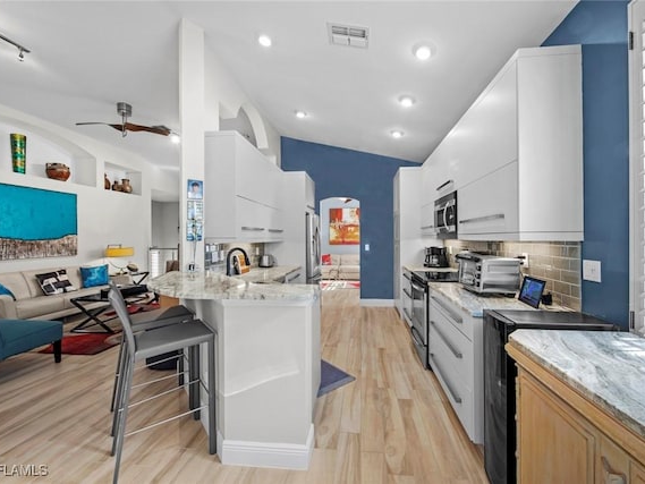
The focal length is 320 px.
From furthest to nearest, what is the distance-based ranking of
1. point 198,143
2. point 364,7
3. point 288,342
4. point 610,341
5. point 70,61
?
point 70,61, point 198,143, point 364,7, point 288,342, point 610,341

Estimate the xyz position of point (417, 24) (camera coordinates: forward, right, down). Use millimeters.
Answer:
(2311, 699, -1596)

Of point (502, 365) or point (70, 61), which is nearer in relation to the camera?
point (502, 365)

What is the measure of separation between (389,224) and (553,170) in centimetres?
432

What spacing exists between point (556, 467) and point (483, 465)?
3.00 ft

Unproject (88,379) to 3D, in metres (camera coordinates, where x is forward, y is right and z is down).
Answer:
(2.94, -2.10, 1.24)

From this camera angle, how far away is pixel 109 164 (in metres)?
6.26

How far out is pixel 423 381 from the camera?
9.05 ft

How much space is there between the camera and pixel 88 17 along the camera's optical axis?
2.69 metres

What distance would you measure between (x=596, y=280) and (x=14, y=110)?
21.7 feet

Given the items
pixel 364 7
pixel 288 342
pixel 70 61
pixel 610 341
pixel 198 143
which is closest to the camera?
pixel 610 341

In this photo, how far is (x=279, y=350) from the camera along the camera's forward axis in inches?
68.2

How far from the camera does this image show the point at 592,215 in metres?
1.64

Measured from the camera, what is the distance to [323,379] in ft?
9.31

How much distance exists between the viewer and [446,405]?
2.36 m

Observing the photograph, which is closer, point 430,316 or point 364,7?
point 364,7

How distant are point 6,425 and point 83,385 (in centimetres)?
58

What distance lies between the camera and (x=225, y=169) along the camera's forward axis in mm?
2829

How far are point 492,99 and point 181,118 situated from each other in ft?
7.79

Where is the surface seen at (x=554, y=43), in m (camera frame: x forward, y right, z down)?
(2.02, 1.51, -1.29)

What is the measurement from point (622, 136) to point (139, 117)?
5.46 metres

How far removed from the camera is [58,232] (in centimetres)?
513

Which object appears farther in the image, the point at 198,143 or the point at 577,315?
the point at 198,143
